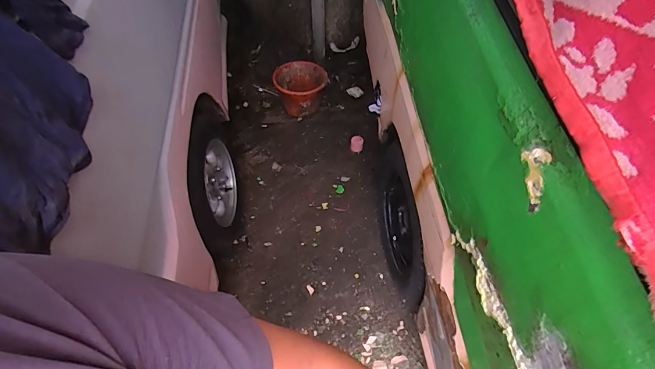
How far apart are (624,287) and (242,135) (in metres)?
1.600

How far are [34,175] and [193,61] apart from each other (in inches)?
25.57

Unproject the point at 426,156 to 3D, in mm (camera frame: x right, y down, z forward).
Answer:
(224, -63, 798)

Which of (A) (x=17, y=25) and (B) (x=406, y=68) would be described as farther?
(B) (x=406, y=68)

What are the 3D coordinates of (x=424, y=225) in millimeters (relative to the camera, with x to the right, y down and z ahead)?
(234, 99, 843)

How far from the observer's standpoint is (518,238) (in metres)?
0.474

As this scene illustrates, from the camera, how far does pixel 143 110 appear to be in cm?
81.1

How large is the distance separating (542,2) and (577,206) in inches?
9.30

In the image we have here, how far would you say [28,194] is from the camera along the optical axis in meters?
0.453

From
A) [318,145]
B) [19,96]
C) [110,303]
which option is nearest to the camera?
[110,303]

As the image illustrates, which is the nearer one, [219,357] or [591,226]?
[219,357]

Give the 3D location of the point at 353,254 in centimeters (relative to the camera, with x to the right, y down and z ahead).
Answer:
(10.5, 28.5, 142.7)

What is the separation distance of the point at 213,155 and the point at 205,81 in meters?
0.261

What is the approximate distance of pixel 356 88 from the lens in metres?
1.856

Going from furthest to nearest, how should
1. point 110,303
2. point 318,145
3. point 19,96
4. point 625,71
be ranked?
point 318,145
point 19,96
point 625,71
point 110,303

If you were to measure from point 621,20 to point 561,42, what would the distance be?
0.058 metres

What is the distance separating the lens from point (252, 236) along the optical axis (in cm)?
148.1

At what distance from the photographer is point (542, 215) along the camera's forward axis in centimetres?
42.8

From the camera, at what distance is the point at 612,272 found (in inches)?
13.72

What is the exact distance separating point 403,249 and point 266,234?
0.575m

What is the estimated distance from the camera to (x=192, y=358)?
23.6 centimetres

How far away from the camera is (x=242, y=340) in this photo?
28.1 centimetres

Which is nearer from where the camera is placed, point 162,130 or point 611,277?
point 611,277
